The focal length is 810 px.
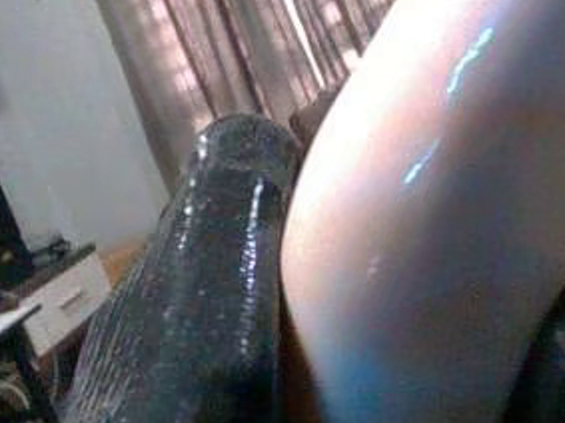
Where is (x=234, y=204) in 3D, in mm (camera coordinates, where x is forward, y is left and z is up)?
(71, 4, 1)

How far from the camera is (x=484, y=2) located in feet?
0.188

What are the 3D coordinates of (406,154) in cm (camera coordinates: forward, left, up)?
(5.9, -0.9, 0.4)

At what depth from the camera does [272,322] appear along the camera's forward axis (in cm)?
6.3

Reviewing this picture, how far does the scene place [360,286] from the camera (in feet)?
0.205

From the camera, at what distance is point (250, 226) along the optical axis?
69 mm

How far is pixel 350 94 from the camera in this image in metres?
0.065

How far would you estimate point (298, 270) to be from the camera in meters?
0.066

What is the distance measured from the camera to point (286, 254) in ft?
0.223

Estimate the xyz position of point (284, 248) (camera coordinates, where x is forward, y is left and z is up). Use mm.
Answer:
(69, 0, -3)

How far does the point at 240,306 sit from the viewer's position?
0.203ft

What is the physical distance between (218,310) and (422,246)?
1.6 centimetres

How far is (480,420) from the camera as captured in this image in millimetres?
65
